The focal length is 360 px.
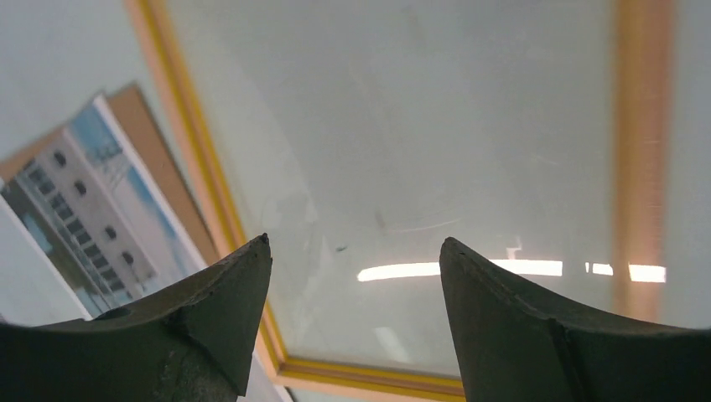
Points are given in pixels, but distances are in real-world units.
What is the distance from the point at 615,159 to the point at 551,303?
0.177 m

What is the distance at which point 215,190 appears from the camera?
1.110ft

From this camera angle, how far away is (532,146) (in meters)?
0.226

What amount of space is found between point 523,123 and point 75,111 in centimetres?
42.5

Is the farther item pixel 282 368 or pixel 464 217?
pixel 282 368

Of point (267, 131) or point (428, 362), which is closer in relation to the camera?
point (267, 131)

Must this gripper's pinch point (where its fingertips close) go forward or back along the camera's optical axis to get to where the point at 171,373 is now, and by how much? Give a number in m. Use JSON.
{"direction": "back", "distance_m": 0.081}

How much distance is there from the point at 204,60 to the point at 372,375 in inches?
12.65

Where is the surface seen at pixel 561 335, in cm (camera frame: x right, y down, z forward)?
(3.4, 2.3, 6.1)

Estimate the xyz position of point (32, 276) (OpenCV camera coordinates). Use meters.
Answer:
(-0.505, 0.117, 0.553)

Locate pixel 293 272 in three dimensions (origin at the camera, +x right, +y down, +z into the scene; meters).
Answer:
(-0.062, 0.068, 0.344)

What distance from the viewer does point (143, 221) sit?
0.394 m

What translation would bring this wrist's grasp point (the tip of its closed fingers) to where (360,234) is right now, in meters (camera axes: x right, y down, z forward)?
(0.003, 0.011, 0.149)

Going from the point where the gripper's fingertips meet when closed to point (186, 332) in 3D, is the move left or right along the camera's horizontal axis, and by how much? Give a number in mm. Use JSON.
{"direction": "left", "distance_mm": 34}

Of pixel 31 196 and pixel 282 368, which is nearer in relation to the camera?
pixel 282 368

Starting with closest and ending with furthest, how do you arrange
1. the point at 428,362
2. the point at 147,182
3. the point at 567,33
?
1. the point at 567,33
2. the point at 428,362
3. the point at 147,182

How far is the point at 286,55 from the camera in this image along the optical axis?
26.3 centimetres

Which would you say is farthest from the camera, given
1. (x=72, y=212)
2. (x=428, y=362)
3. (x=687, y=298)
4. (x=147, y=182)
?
(x=72, y=212)

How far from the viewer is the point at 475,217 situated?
0.257 meters

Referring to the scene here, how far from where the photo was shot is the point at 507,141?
230mm

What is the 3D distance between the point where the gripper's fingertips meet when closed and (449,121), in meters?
0.129

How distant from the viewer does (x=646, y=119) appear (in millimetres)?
198

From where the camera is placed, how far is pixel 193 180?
13.46 inches

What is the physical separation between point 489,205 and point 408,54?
115 millimetres

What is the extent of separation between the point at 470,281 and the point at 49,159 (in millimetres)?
507

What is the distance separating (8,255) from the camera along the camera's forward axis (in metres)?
0.554

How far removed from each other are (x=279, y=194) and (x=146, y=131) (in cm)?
14.8
